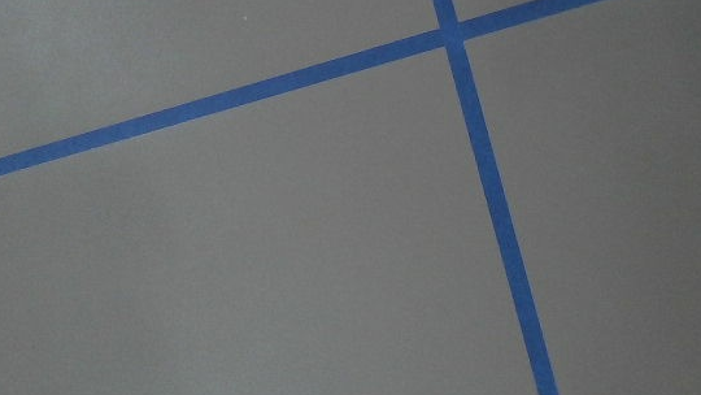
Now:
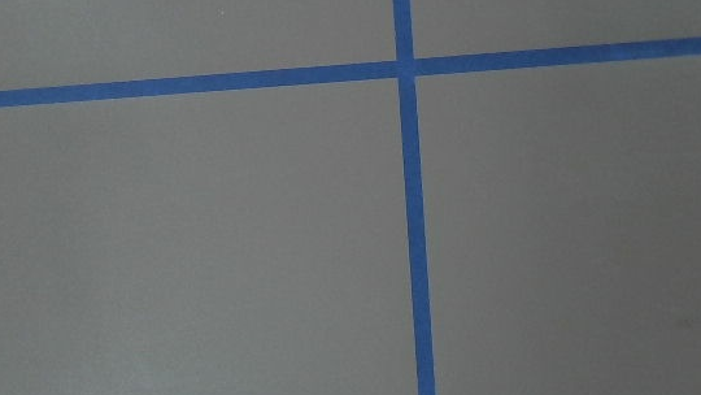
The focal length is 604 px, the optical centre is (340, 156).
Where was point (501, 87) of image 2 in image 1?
[561, 33]
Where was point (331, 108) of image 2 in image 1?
[380, 94]
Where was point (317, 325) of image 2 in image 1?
[410, 331]
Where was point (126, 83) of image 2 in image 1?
[160, 112]
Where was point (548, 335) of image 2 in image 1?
[671, 295]
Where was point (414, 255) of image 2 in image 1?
[502, 234]
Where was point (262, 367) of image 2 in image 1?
[360, 387]
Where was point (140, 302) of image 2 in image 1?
[217, 340]
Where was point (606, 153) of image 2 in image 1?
[694, 81]
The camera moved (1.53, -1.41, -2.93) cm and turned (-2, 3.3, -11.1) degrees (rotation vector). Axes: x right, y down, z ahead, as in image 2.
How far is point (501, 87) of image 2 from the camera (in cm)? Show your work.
Same point in image 1: (561, 33)
Lens distortion: small
With the camera's turn undone = (561, 33) rotated by (2, -3.3, 11.1) degrees = (545, 55)
Parallax in x = 545 - 501 = 44 px
Pixels from centre = 545 - 340 = 205 px
Depth = (focal length * move right - pixels from centre * move ahead) / parallax = (604 * 1.53 - 205 * (-2.93)) / 44 = (924.12 - (-600.65)) / 44 = 1524.77 / 44 = 34.7 cm
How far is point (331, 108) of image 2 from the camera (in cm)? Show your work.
Same point in image 1: (380, 94)
Lens distortion: small
With the camera's turn undone = (380, 94) rotated by (2, -3.3, 11.1) degrees = (359, 78)
Parallax in y = 78 - 108 = -30 px
Pixels from centre = 78 - 156 = -78 px
Depth = (focal length * move down - pixels from centre * move ahead) / parallax = (604 * (-1.41) - (-78) * (-2.93)) / (-30) = (-851.64 - 228.54) / (-30) = -1080.18 / (-30) = 36.0 cm
